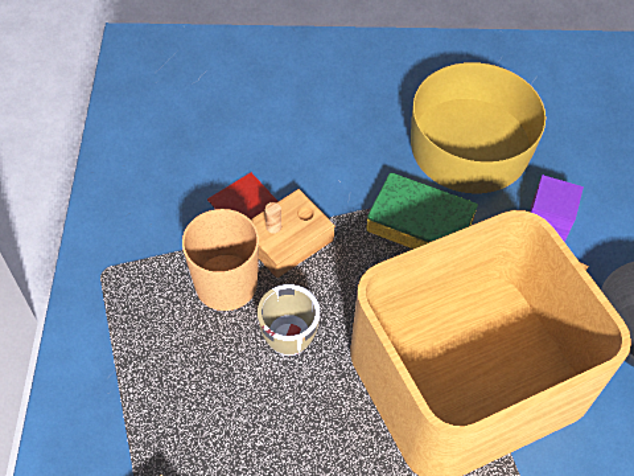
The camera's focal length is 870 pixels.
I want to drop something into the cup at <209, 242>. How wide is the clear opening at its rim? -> Around 6.4 cm
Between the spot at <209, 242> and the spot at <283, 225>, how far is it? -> Around 7.3 cm
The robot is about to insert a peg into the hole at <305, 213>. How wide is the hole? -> Around 1.6 cm
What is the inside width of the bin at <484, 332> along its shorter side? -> Around 14.4 cm
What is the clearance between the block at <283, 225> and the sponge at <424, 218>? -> Around 3.4 cm
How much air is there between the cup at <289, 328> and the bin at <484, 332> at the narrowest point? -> Around 3.0 cm
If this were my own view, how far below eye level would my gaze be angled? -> Around 57 degrees
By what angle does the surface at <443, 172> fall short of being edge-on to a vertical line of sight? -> Around 5 degrees
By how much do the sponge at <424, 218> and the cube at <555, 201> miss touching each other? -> Around 5.1 cm
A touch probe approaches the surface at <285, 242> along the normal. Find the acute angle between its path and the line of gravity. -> Around 0 degrees
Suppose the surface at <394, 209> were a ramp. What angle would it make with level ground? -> Around 0 degrees
